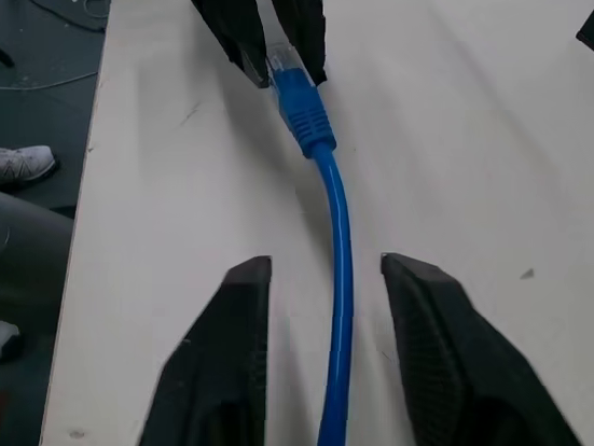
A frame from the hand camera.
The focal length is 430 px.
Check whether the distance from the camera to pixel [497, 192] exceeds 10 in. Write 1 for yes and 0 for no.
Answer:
0
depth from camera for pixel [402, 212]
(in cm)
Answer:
approx. 17.4 cm
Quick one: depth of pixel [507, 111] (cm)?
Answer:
approx. 20.8 cm
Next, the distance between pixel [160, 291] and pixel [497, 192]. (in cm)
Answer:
approx. 14.3 cm
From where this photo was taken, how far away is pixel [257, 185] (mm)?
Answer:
approx. 178 mm
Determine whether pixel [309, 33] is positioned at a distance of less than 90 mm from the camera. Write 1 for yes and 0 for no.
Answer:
0
